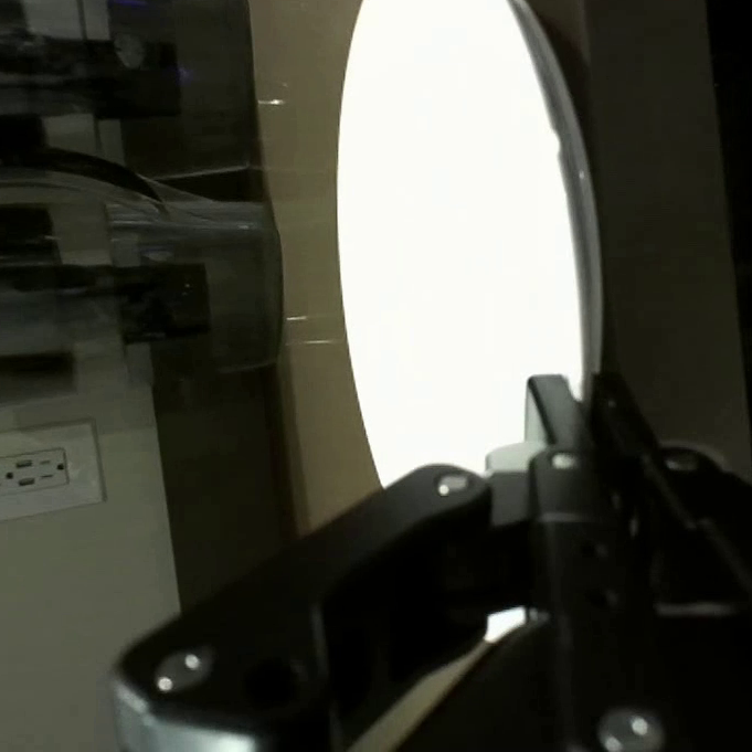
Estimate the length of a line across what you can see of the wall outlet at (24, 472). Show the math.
Physical span ≈ 7.8 cm
Edges: (18, 431), (31, 515)
Apparent span = sqrt((31 - 18)^2 + (515 - 431)^2) = 85 px
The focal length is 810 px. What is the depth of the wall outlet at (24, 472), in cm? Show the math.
Depth = focal length * physical span / apparent span = 810 * 7.8 / 85 = 74.3 cm
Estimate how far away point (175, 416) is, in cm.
78.0
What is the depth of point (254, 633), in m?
0.090
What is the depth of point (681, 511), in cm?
12.0
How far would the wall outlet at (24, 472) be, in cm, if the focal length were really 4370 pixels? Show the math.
Depth = focal length * physical span / apparent span = 4370 * 7.8 / 85 = 401.0 cm
